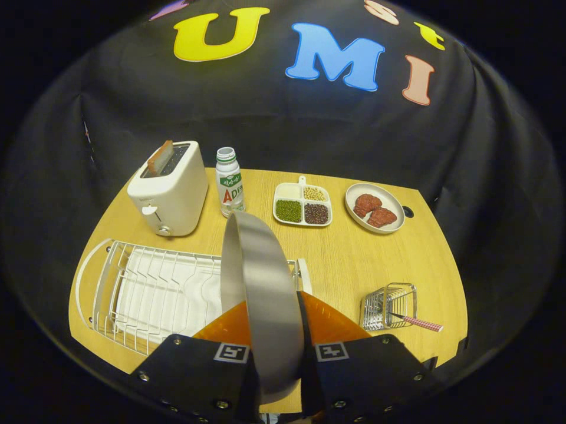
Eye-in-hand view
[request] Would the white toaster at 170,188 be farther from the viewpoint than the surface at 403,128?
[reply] No.
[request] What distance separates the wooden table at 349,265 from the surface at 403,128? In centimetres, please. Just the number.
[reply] 69.5
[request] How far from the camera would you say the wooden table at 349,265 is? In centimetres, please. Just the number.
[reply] 41.8
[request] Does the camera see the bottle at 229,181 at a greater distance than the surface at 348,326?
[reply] Yes.
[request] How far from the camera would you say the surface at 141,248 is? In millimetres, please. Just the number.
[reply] 361
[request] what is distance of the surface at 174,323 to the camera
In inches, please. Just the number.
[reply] 10.6
